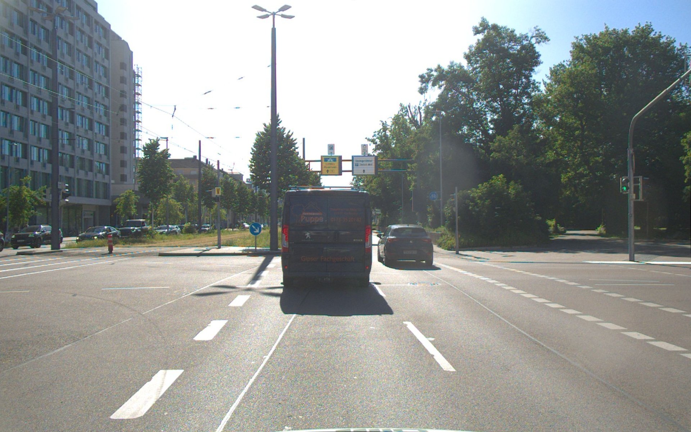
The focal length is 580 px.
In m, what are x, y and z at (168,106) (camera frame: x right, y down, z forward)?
(-9.94, -5.52, 31.68)

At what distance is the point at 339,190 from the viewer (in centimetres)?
1249

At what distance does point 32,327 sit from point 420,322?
555 cm

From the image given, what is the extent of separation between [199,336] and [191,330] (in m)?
0.55

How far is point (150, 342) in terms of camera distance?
7.12m

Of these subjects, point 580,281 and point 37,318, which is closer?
point 37,318

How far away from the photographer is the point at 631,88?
48135mm

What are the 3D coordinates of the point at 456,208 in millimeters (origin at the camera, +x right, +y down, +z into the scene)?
(6749, -260, 37187)

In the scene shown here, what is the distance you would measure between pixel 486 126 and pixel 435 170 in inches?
510

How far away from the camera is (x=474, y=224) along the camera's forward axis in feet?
124

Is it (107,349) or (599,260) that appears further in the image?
(599,260)

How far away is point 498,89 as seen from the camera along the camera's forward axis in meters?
51.6

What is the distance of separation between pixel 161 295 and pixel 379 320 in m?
5.01

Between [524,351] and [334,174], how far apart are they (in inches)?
1802

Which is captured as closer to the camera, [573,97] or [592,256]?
[592,256]

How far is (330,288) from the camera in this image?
12.8 m

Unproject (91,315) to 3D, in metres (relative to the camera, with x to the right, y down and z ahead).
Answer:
(-4.03, 1.53, 9.01)

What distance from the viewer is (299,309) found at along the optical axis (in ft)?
32.6

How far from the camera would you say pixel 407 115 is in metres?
77.7

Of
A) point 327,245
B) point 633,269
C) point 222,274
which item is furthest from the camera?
point 633,269

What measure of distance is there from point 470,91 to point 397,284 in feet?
152

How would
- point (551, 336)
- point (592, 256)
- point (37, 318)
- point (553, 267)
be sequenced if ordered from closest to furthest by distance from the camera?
point (551, 336)
point (37, 318)
point (553, 267)
point (592, 256)

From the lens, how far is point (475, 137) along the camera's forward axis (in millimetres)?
53508
